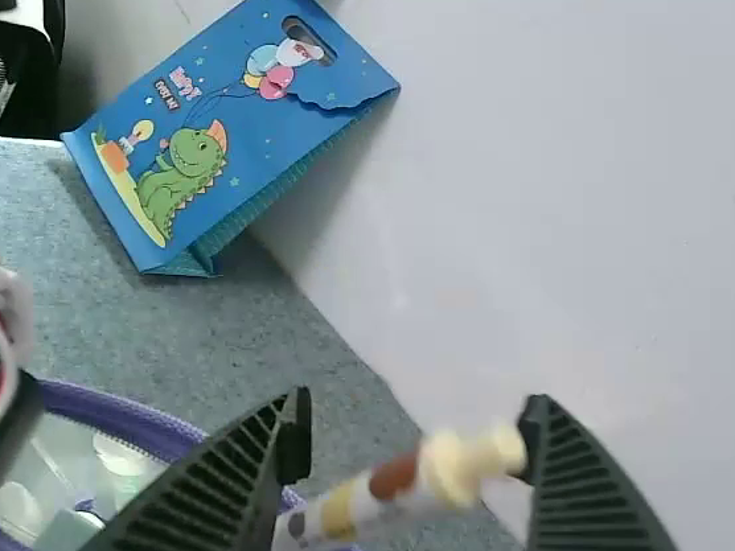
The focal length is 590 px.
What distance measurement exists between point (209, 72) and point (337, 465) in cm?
37.2

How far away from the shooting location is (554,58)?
0.43m

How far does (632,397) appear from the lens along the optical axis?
1.335ft

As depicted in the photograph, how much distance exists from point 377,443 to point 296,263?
0.682 ft

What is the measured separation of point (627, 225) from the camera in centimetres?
40.3

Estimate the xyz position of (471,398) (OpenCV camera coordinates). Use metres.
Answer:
(0.084, 0.100, 0.483)

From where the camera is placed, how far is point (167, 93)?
1.845ft

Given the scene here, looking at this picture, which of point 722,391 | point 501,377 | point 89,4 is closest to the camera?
point 722,391

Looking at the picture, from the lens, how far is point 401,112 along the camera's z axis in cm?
51.0

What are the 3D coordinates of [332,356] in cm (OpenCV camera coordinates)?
(-3.1, 7.2, 53.1)

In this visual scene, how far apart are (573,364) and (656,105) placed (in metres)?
0.18

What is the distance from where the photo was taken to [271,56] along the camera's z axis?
1.788 ft

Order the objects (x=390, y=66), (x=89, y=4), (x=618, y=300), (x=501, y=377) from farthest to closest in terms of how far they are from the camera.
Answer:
(x=89, y=4), (x=390, y=66), (x=501, y=377), (x=618, y=300)

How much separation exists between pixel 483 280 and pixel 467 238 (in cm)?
3.6

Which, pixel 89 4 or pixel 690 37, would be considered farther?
pixel 89 4

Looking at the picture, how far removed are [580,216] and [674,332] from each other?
9.8 cm

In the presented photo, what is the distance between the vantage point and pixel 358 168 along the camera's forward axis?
1.777ft

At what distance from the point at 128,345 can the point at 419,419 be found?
9.65 inches

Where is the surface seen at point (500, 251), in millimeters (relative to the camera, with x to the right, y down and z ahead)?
(102, -18, 461)

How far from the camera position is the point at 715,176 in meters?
0.37

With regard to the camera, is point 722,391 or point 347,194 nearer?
point 722,391

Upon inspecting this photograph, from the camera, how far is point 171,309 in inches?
18.96
